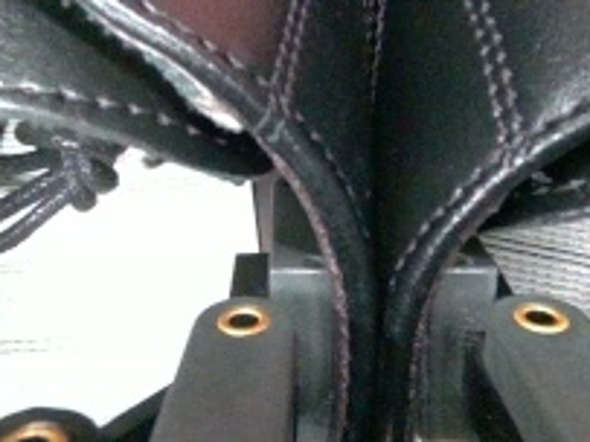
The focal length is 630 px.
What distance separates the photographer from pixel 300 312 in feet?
0.27

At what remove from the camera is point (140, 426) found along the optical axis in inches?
2.65

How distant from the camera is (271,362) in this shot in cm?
6.8

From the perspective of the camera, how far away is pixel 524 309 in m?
0.08

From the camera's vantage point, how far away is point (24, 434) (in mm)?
60

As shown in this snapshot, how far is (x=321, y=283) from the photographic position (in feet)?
0.26

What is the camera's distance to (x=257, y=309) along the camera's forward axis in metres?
0.08

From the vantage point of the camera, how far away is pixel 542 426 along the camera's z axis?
6.0 cm

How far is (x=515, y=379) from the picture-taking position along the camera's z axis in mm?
66
